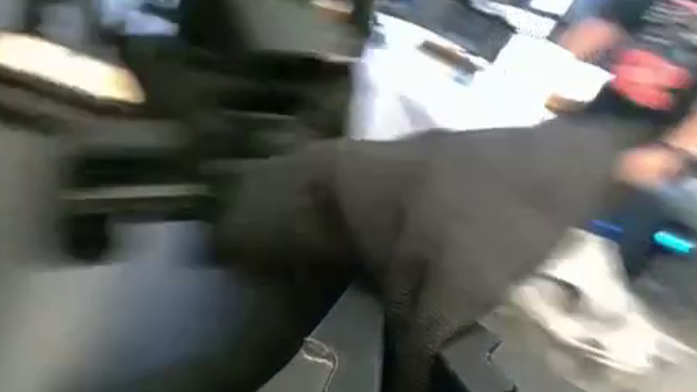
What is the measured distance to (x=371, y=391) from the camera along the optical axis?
0.06 metres

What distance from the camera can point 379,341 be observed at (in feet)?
0.25

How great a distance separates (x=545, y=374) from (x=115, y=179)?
178mm

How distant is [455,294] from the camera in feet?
0.28

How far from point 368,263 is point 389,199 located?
13mm

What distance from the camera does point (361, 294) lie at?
3.64 inches

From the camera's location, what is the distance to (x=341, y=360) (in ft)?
0.22

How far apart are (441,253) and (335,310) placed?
0.80 inches

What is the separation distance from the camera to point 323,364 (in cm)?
6.7

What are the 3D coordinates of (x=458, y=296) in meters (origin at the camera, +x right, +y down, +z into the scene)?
(0.018, 0.016, 0.085)

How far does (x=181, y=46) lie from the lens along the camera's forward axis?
21.3 cm

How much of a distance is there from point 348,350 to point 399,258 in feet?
0.08

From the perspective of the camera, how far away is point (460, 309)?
0.272ft

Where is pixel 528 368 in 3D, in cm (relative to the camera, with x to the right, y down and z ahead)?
(2.3, 2.2, 6.7)
